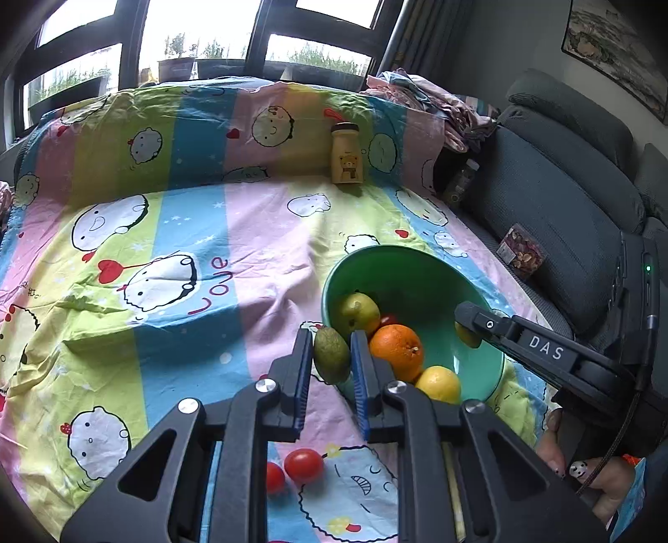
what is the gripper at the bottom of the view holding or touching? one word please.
fruit
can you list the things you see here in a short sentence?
there's a green bowl with an orange and other fruits, two small red fruits, a yellow bottle, a cartoon-print sheet, a dark sofa, potted plants by the window and black gripper arms.
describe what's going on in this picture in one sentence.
a black gripper reaches over a bed or sofa covered with a colorful cartoon-print sheet, where a green bowl of fruit sits, while a second gripper arm comes in from the right.
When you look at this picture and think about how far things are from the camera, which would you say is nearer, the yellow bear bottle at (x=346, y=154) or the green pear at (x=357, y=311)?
the green pear
